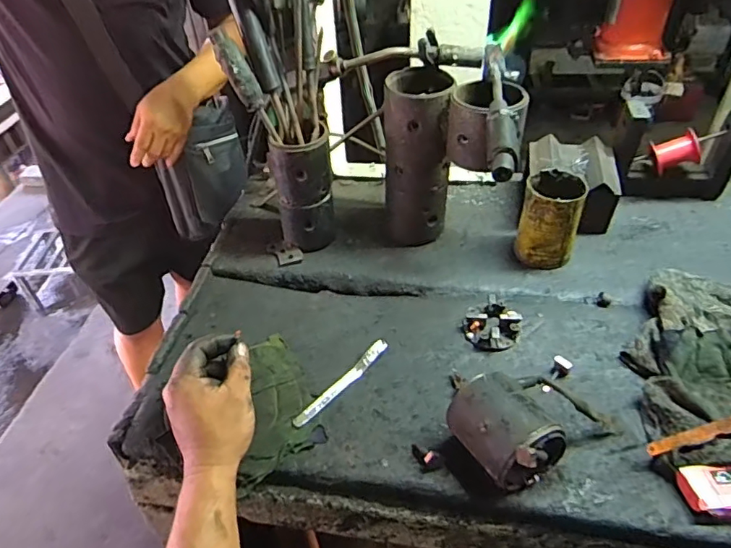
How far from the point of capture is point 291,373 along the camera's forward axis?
0.632m

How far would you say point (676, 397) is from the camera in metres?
0.552

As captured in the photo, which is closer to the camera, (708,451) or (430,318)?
(708,451)

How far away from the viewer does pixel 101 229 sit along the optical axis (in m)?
1.046

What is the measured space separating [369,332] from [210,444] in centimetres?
25.5

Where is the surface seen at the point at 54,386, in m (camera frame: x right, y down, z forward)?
(-1.013, 0.366, 1.671)

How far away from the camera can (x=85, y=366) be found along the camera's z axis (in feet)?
5.653

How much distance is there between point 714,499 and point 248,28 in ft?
2.297

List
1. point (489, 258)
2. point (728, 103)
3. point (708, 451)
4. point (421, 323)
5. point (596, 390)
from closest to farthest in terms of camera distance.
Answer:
point (708, 451) < point (596, 390) < point (421, 323) < point (489, 258) < point (728, 103)

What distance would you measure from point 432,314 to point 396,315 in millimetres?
46

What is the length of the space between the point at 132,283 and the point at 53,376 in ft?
2.718

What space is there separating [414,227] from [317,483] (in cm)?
37.8

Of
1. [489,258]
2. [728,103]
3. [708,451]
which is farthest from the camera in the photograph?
[728,103]

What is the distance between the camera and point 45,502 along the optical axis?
136.6cm

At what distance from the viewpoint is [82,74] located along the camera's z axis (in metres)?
0.876

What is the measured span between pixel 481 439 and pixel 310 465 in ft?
0.591

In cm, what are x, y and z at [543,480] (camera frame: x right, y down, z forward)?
(17.3, 20.2, 51.7)

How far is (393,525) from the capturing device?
0.538m

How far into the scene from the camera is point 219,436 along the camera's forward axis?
49.4 cm

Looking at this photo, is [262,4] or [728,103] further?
[728,103]

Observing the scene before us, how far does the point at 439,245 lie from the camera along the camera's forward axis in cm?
77.9

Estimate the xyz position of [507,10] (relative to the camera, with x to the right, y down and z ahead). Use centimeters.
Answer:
(66.3, -122.9, 246.5)

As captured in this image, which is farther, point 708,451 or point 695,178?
point 695,178
